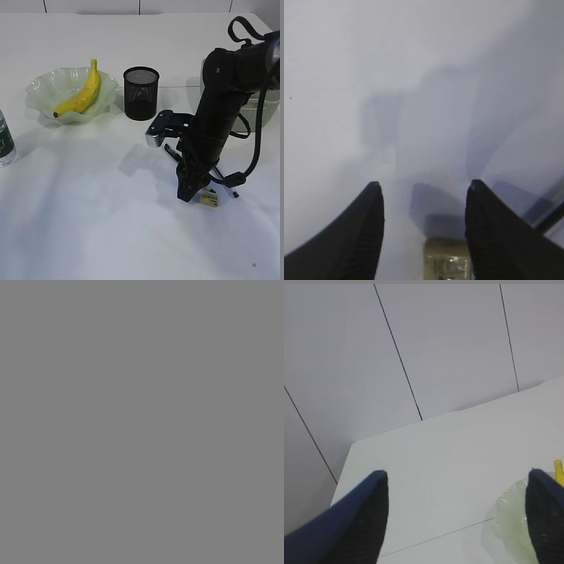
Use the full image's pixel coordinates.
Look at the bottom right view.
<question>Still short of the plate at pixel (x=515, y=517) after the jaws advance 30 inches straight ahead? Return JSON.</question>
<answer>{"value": false}</answer>
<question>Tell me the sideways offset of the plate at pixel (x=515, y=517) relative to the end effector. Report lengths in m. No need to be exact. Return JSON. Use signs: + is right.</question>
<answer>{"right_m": 0.11}</answer>
